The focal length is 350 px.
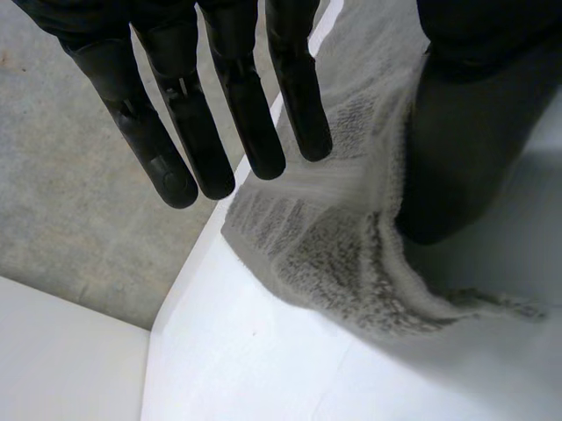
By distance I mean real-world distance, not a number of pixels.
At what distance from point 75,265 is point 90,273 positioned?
0.028 meters

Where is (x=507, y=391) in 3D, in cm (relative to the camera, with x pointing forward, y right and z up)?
(9.9, 6.6, -5.2)

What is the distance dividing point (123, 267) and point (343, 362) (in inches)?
22.73

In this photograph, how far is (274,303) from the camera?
0.235m

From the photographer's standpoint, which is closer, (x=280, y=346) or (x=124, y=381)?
(x=280, y=346)

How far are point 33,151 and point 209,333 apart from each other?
0.469 metres

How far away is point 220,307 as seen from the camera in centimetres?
33.1

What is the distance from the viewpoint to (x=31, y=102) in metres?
0.552

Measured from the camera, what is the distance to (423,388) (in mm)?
119

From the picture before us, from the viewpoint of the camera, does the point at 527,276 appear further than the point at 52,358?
No

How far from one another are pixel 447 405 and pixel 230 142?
599 millimetres

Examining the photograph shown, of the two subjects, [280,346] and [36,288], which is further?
[36,288]

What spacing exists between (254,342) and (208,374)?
76 mm

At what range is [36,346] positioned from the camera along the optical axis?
0.466 metres

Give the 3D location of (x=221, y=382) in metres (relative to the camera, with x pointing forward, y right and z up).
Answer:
(0.252, -0.044, -0.125)

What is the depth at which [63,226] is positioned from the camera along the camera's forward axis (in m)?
0.593

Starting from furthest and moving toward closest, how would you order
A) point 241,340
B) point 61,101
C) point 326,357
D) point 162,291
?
point 162,291
point 61,101
point 241,340
point 326,357

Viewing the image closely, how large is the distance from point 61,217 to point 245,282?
1.497 ft

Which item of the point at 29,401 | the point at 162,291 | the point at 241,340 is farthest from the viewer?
the point at 162,291

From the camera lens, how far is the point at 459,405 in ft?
0.353

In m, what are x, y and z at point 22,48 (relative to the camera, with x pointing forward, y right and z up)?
(0.538, -0.408, 0.260)

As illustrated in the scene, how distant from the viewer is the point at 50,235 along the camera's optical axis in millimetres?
589

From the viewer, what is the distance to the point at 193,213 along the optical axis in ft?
2.152
